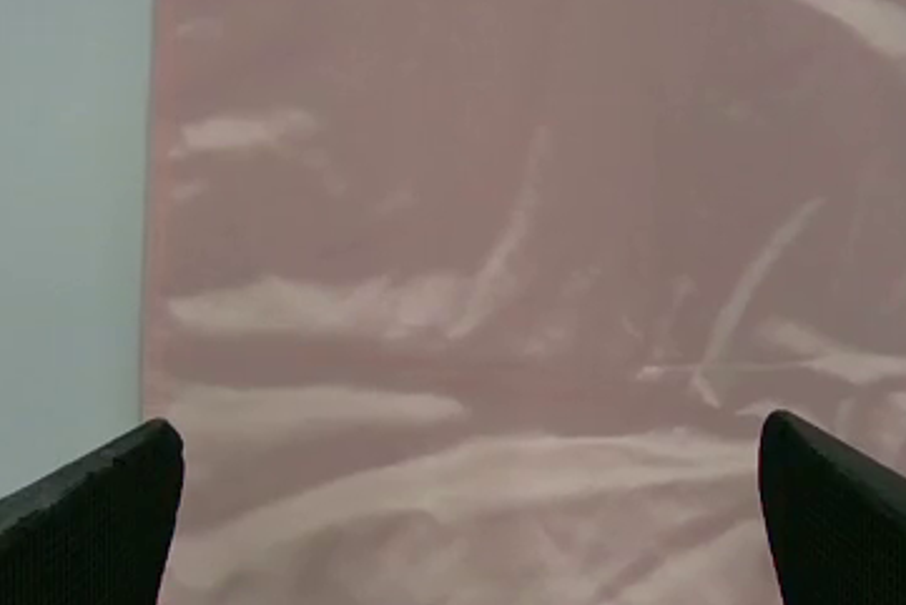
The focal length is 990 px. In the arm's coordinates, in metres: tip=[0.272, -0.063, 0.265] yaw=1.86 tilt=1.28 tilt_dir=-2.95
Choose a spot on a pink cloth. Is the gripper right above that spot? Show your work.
Pink cloth: at (520, 212)
Going straight down, the gripper lands at: (247, 583)
Gap right in the image: about 0.115 m
Gap up in the image: about 0.175 m
Image right, in the arm's axes = (cos(yaw), sin(yaw)) = (cos(1.86), sin(1.86)) = (-0.285, 0.958)
Image up, in the arm's axes = (-sin(yaw), cos(yaw)) = (-0.958, -0.285)
Move = gap right * image right + gap up * image up = 0.115 * (-0.285, 0.958) + 0.175 * (-0.958, -0.285) = (-0.200, 0.060) m
Goal = tip + move = (0.272, -0.063) + (-0.200, 0.060) = (0.072, -0.003) m
Length of the move = sqrt((-0.200)^2 + 0.060^2) = 0.209 m
Lined up (within 0.02 m)? 0.209 >= 0.02, so no
